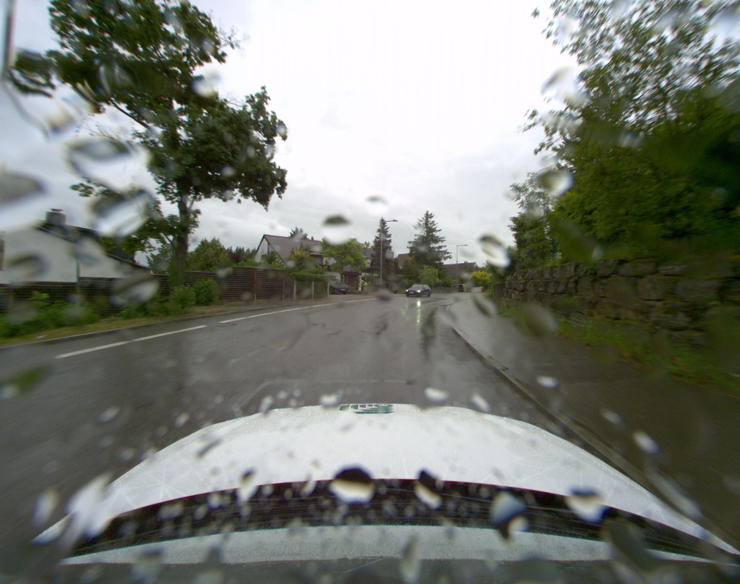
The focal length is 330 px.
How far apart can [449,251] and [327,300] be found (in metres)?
38.7

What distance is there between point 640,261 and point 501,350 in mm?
3341

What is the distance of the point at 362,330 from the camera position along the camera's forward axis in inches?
397

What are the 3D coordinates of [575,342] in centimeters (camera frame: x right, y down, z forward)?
(462, 111, 756)

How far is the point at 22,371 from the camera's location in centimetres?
498

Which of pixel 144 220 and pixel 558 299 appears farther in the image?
pixel 144 220

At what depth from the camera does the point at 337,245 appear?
139ft

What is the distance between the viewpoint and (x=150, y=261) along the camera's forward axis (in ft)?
148

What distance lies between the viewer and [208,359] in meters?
5.94

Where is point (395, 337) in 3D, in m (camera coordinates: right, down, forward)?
(0.67, 1.20, 8.97)

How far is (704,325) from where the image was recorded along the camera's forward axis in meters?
5.07

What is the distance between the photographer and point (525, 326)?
404 inches

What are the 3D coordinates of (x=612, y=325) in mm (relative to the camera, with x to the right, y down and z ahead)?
(4645, 623, 6454)

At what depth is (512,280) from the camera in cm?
1439

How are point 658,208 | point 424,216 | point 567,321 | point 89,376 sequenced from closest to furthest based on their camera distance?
point 89,376 < point 658,208 < point 567,321 < point 424,216

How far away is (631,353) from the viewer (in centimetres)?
602

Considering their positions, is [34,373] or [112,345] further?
[112,345]

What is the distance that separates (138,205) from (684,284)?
1714cm

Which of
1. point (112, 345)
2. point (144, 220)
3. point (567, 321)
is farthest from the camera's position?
point (144, 220)

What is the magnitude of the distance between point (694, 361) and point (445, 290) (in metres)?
49.5

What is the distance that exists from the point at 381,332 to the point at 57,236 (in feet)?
68.0

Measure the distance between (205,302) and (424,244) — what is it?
45.3 metres

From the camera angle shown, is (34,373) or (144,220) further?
(144,220)
